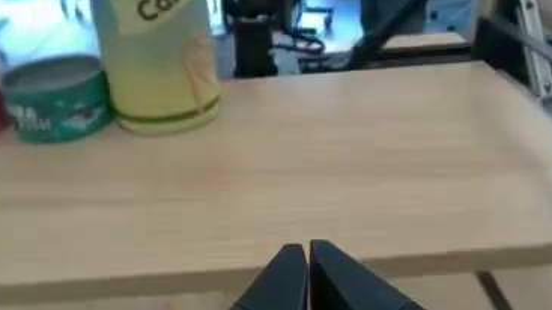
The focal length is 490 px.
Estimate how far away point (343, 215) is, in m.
0.224
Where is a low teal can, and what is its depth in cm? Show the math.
Position in the image: (54, 88)
Edges: (6, 110), (107, 90)
Apparent span = √((107 − 6)² + (110 − 90)²) = 103 px
True span ≈ 5.7 cm
Distance = focal length × true span ÷ apparent span = 490 × 5.7 ÷ 103 = 27.1 cm
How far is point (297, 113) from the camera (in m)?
0.319
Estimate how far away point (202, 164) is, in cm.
26.9
